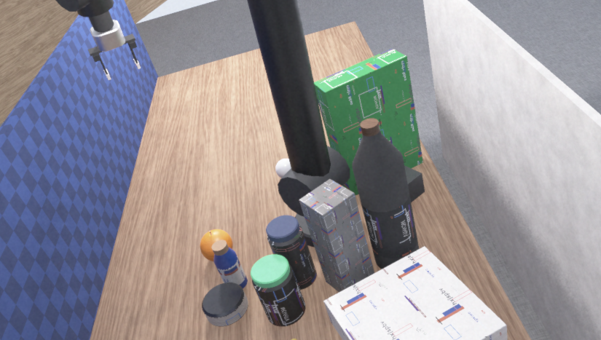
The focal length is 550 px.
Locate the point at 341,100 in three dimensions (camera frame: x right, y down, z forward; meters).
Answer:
(0.083, -0.141, 1.121)

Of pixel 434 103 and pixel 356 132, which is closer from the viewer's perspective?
pixel 356 132

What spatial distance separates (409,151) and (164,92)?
1.084 metres

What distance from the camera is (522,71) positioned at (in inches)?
51.83

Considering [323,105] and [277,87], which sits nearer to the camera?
[277,87]

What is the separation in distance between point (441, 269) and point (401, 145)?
1.216 feet

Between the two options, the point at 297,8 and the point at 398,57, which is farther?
the point at 398,57

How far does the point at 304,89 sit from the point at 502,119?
0.826 metres

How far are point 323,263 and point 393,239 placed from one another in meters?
0.135

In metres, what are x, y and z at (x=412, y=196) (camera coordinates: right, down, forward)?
(0.242, 0.058, 1.184)

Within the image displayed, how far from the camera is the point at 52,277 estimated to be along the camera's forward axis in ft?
3.385

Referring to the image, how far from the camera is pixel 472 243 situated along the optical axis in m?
1.052

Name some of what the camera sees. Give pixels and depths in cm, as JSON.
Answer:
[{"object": "jar", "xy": [277, 290], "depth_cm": 94.5}, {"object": "box", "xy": [337, 234], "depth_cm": 93.8}, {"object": "can", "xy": [224, 304], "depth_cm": 103.9}]

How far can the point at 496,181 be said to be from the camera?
5.828ft

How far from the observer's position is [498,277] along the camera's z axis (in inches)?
73.95

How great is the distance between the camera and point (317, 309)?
1.018 m

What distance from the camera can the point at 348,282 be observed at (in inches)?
39.44

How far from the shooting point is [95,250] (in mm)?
1232
